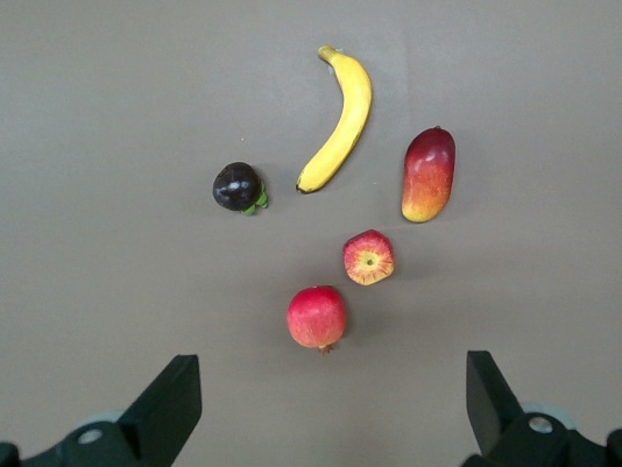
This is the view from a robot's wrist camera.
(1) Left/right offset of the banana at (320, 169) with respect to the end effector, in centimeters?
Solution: 4.6 centimeters left
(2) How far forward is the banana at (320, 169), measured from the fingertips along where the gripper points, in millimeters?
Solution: 416 millimeters
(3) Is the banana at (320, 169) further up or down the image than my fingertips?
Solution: up
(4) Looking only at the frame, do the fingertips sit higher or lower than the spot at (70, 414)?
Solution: higher
